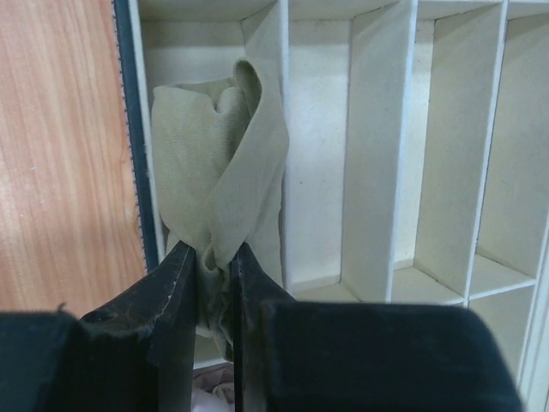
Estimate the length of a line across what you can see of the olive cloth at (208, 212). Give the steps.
Real size ≈ 4.6 cm
Edge pixels: (162, 218), (280, 203)
Size in the image = sqrt((280 - 162)^2 + (218 - 203)^2) = 119 px
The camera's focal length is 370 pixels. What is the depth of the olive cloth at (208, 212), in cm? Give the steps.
Depth = focal length * real size / size in the image = 370 * 4.6 / 119 = 14.3 cm
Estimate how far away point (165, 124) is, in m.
0.136
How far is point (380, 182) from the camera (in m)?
0.189
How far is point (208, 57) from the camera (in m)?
0.184
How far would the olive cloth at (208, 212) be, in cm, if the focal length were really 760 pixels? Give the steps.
Depth = focal length * real size / size in the image = 760 * 4.6 / 119 = 29.4 cm
